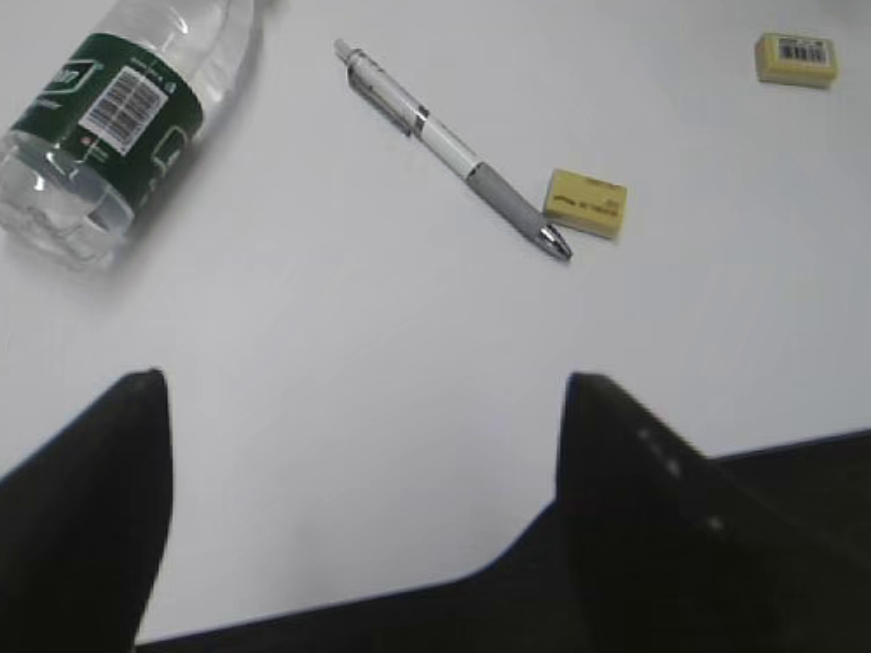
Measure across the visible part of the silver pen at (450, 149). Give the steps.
Actual span ≈ 14.6 cm
Opposite edges: (336, 50), (572, 255)
Span in the image = √((572 - 336)² + (255 - 50)²) = 313 px
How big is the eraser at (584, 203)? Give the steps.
Actual span ≈ 3.2 cm
Opposite edges: (548, 193), (624, 214)
Span in the image = √((624 - 548)² + (214 - 193)²) = 79 px
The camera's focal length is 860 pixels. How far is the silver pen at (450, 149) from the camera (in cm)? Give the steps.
Depth = focal length · actual span / span in the image = 860 · 14.6 / 313 = 40.1 cm
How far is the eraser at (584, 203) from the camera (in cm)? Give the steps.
Depth = focal length · actual span / span in the image = 860 · 3.2 / 79 = 34.8 cm
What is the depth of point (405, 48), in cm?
41.8
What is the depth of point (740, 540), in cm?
7.7
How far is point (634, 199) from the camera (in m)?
0.381
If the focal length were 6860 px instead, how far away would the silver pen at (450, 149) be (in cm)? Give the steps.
Depth = focal length · actual span / span in the image = 6860 · 14.6 / 313 = 320.0 cm
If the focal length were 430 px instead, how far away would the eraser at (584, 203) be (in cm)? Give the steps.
Depth = focal length · actual span / span in the image = 430 · 3.2 / 79 = 17.4 cm
